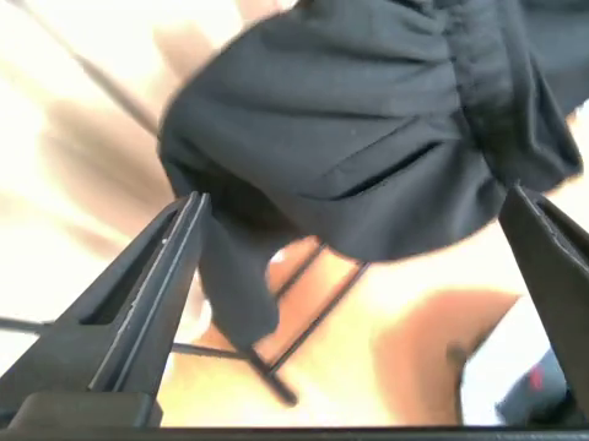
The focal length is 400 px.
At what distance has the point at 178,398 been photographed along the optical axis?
143.6 centimetres

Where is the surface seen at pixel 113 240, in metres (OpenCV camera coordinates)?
(-0.410, 0.046, 0.948)

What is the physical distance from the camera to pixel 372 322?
132.4cm

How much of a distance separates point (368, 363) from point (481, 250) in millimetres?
527

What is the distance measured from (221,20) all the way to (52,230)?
525mm

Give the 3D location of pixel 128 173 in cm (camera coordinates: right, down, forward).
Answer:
(-34.6, -9.9, 86.8)

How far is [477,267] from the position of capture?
1.28 meters

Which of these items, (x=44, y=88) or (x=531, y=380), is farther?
(x=531, y=380)

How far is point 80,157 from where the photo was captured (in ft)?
2.51

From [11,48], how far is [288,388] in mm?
1158

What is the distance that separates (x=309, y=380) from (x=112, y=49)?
1091 millimetres

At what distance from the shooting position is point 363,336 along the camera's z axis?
1.32m

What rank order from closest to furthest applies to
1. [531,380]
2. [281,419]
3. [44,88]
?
[44,88]
[531,380]
[281,419]

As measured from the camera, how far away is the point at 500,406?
98.5 centimetres

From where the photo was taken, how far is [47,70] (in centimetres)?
62.6

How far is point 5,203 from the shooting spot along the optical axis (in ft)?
2.31

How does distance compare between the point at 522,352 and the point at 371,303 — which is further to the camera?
the point at 371,303

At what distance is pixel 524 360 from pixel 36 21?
47.88 inches

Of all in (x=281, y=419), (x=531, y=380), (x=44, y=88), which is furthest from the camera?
(x=281, y=419)

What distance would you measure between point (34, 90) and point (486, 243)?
1.25 metres

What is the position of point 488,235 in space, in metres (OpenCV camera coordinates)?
(0.651, 0.051, 1.298)

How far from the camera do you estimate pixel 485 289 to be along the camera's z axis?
1.25 meters

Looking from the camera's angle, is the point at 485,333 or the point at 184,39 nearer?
the point at 184,39
